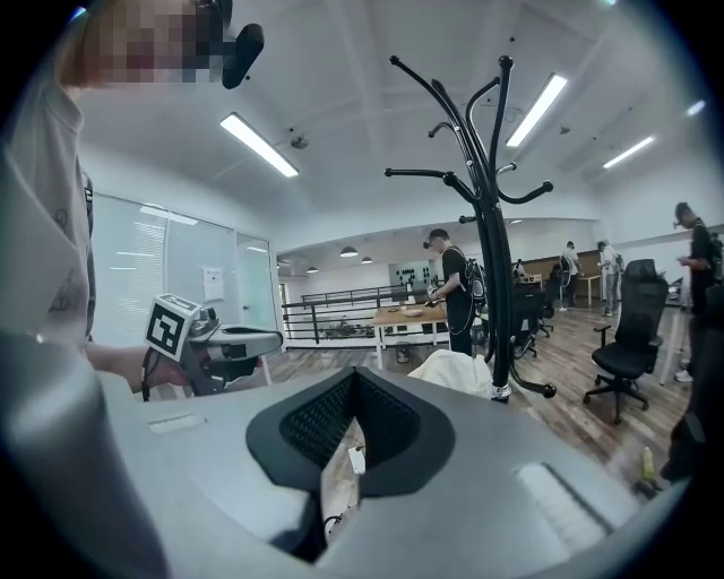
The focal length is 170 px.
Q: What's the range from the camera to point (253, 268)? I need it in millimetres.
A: It's about 2868 mm away.
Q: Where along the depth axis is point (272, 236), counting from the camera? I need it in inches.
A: Roughly 129.6 in.
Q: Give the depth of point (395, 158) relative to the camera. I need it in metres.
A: 2.590 m from the camera.
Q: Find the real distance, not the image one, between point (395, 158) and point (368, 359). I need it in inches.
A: Straight line: 136.0 in.
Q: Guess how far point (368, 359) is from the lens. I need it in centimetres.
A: I'd say 260.9 cm.
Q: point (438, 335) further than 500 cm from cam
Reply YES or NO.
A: NO.
